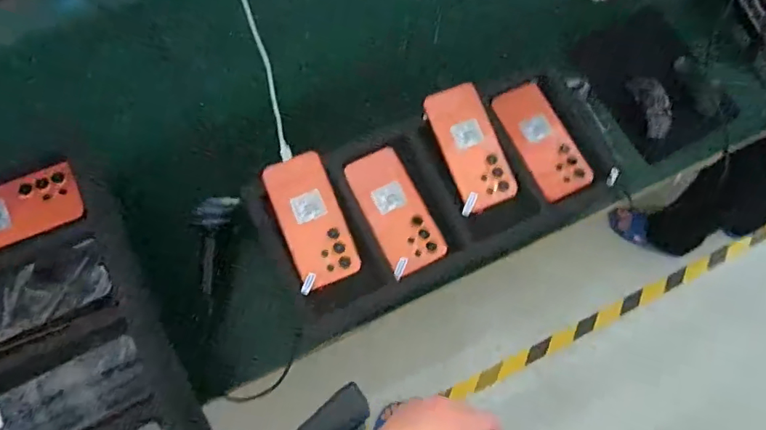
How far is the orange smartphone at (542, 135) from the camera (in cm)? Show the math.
Opposite edges: (511, 89), (573, 193)
Real span across the line of sight: about 17.4 cm
Span in the image = sqrt((573 - 511)^2 + (193 - 89)^2) = 121 px
Focal length: about 500 px
Distance from the camera = focal length * real span / span in the image = 500 * 17.4 / 121 = 71.9 cm
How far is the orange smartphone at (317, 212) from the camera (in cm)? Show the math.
Opposite edges: (286, 161), (336, 282)
Real span across the line of sight: about 17.2 cm
Span in the image = sqrt((336 - 286)^2 + (282 - 161)^2) = 131 px
Distance from the camera = focal length * real span / span in the image = 500 * 17.2 / 131 = 65.6 cm
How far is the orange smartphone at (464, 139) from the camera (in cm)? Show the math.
Opposite edges: (445, 89), (496, 204)
Real span across the line of sight: about 17.7 cm
Span in the image = sqrt((496 - 445)^2 + (204 - 89)^2) = 126 px
Distance from the camera = focal length * real span / span in the image = 500 * 17.7 / 126 = 70.2 cm
